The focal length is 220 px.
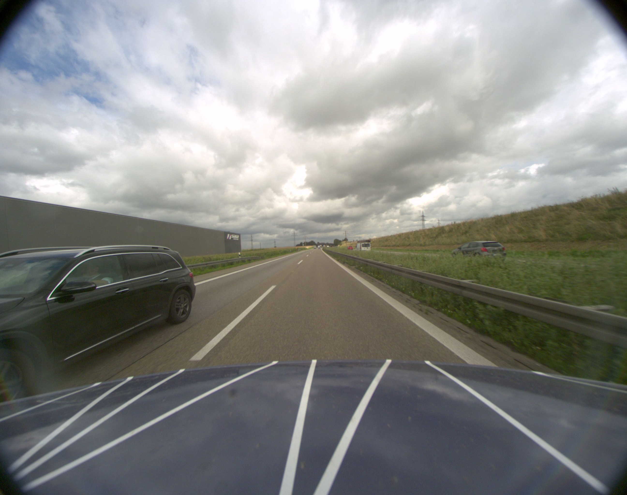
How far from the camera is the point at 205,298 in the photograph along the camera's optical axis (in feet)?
25.3

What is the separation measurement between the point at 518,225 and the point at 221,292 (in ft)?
115

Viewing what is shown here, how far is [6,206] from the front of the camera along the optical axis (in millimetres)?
40415

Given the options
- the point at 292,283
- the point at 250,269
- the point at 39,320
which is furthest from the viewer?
the point at 250,269

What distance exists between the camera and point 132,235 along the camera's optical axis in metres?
67.5

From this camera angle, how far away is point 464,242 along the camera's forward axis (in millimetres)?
34132

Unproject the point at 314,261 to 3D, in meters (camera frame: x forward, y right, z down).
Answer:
(24.32, -0.06, 1.30)

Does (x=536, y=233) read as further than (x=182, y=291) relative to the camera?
Yes

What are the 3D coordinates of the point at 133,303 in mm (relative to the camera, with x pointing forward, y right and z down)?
(3584, -2948, 879)

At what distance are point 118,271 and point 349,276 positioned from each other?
9910 millimetres

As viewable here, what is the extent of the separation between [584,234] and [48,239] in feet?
277

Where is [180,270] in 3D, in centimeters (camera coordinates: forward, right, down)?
(513, -312, 47)

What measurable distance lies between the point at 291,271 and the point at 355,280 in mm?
6169

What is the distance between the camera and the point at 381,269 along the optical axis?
376 inches

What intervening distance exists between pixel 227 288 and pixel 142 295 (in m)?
5.89

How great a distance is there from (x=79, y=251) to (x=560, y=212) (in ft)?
288

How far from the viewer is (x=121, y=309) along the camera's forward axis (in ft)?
10.8

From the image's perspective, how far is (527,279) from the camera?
14.8 feet

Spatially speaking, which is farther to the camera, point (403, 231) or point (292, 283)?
point (403, 231)

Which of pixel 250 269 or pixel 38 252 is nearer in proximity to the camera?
pixel 250 269

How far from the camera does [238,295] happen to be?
7.96 m

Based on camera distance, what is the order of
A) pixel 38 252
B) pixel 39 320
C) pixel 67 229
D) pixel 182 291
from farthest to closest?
pixel 67 229 > pixel 38 252 > pixel 182 291 > pixel 39 320

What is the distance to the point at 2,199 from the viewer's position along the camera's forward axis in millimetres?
39961
